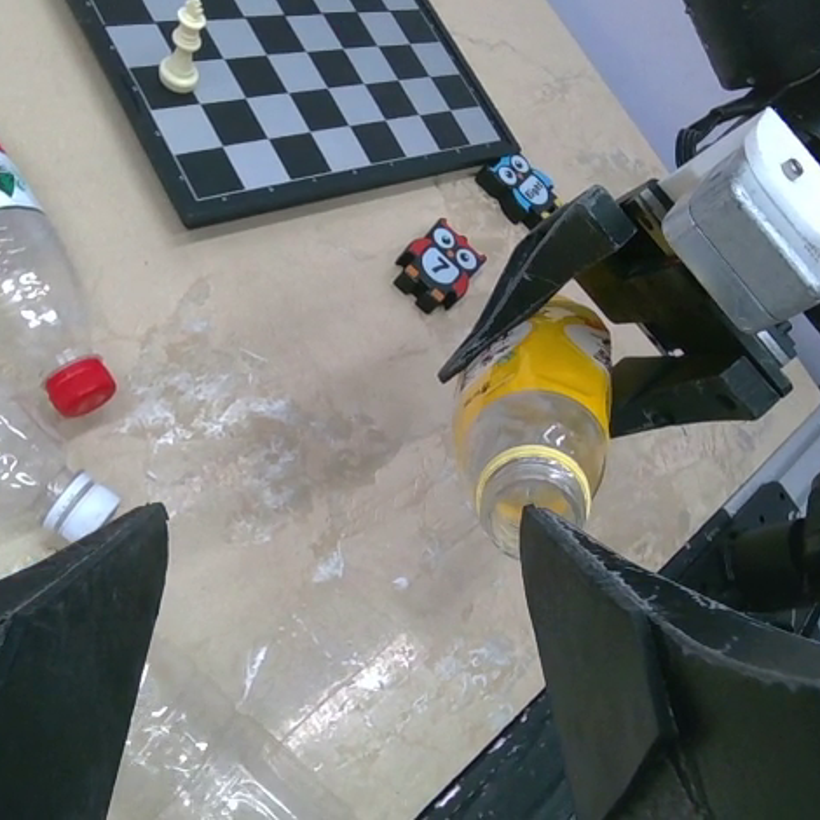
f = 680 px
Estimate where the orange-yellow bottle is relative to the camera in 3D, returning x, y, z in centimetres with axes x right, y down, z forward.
(4.9, -0.4, 21.3)

